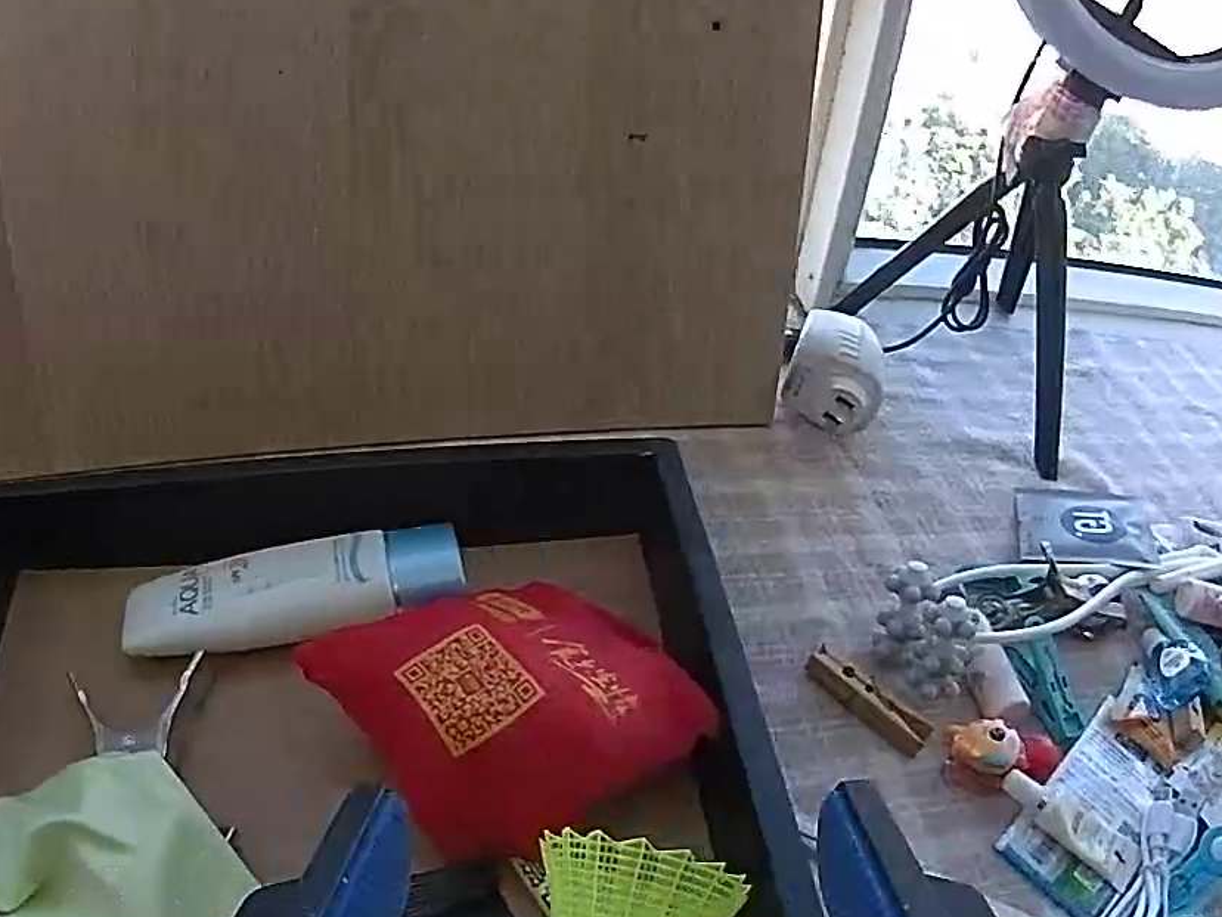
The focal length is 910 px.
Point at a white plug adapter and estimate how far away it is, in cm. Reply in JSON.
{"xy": [833, 374], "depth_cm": 45.2}
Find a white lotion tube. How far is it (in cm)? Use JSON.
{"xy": [281, 585], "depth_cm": 33.6}
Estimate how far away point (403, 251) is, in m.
0.38
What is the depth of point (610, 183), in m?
0.39
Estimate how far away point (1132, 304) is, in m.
0.63
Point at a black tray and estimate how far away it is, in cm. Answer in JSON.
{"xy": [681, 564], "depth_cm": 34.9}
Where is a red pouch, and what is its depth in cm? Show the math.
Pixel: (517, 705)
Edges: (438, 595), (598, 809)
Apparent span = sqrt((598 - 438)^2 + (809 - 595)^2) = 267 px
Real span ≈ 9.0 cm
Distance from the camera = focal length * real span / apparent span = 910 * 9.0 / 267 = 30.7 cm
